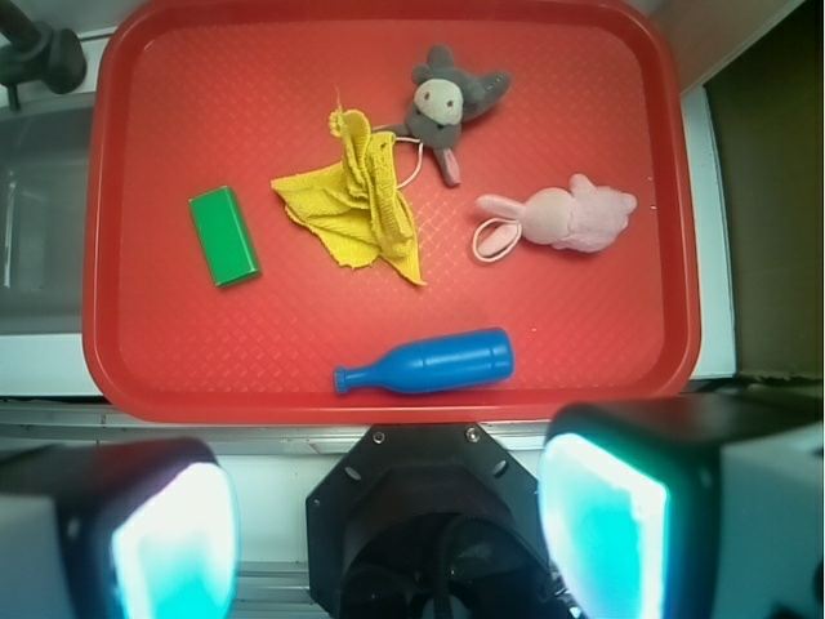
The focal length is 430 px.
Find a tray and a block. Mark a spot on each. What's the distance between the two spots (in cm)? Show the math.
Tray: pixel (130, 387), depth ≈ 26.6 cm
Block: pixel (224, 237), depth ≈ 27.0 cm
Offset in the image plane ≈ 11.4 cm
Depth offset = 27.0 − 26.6 = 0.4 cm
Total distance = √(offset in the image plane² + depth offset²) = √(11.4² + 0.4²) = 11.4 cm
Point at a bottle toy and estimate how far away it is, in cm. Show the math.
Location: (431, 363)
Edges: (334, 383), (512, 352)
Apparent size = √((512 − 334)² + (383 − 352)²) = 181 px
Physical size ≈ 10.8 cm
Depth = focal length × physical size / apparent size = 430 × 10.8 / 181 = 25.7 cm
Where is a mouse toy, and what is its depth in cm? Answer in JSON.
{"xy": [450, 96], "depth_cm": 25.2}
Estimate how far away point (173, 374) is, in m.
0.273
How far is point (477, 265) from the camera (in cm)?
27.7
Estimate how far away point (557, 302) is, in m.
0.277
